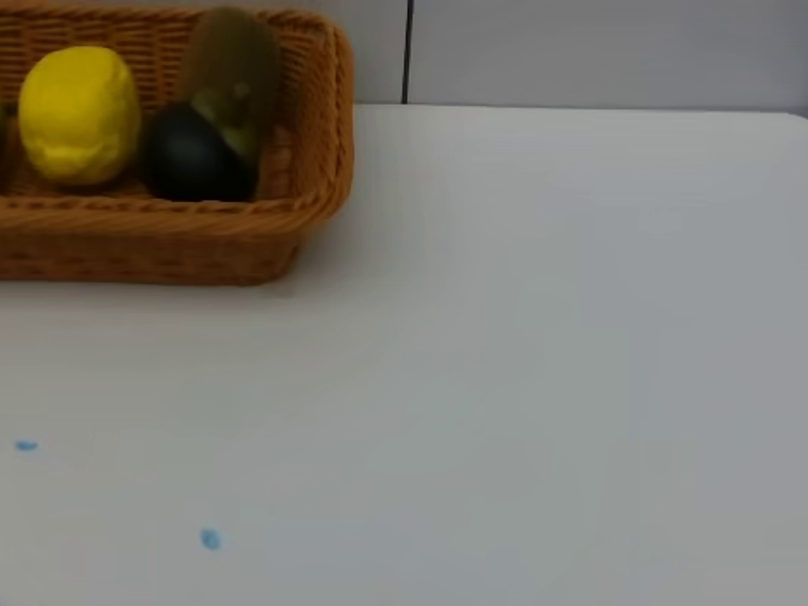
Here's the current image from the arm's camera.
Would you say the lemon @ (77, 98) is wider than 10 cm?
no
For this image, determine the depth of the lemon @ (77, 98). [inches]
21.2 in
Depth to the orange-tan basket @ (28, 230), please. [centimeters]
48.6 cm
